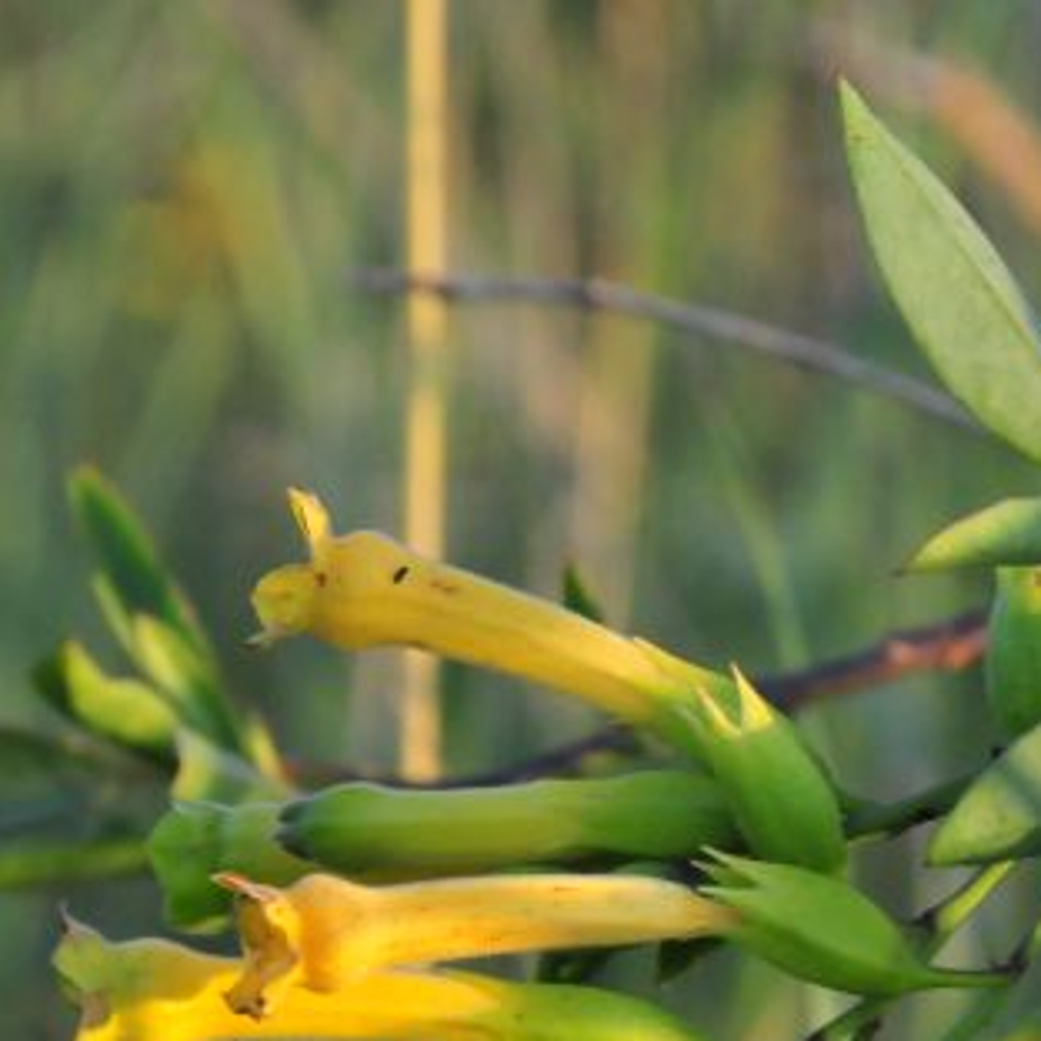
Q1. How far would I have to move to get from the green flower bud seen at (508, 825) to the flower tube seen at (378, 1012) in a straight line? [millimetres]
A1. About 13 mm.

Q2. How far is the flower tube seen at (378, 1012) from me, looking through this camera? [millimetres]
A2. About 245 mm.

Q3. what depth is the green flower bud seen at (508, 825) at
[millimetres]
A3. About 238 mm.

